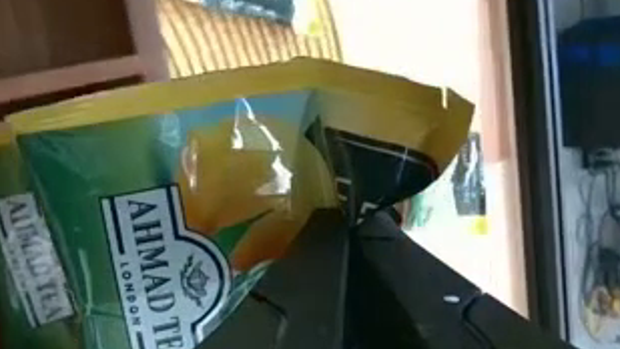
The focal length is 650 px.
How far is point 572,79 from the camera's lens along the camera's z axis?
2524 millimetres

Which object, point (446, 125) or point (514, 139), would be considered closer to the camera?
point (446, 125)

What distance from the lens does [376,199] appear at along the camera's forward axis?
100 mm

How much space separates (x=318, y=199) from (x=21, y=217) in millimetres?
75

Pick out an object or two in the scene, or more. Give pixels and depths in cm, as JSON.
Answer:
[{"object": "green tea sachet", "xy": [161, 249], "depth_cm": 10.5}]

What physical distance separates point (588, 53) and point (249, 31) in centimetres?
249.4

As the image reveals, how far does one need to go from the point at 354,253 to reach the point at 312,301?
1.8 centimetres

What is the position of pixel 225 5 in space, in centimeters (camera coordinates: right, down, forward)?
(-2.8, -5.6, 21.1)

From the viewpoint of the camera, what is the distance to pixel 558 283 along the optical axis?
15.75 inches

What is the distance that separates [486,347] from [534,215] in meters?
0.35

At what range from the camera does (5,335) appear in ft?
0.52

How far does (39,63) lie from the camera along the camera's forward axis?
0.16 meters

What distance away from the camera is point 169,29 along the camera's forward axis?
202 millimetres

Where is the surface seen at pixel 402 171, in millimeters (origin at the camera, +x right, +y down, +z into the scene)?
(14, -1, 98)

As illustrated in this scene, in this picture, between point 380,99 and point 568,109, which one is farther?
point 568,109

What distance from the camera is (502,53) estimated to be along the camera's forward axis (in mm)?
374

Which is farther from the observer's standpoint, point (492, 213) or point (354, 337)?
point (492, 213)

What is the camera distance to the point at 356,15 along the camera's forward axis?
10.73 inches
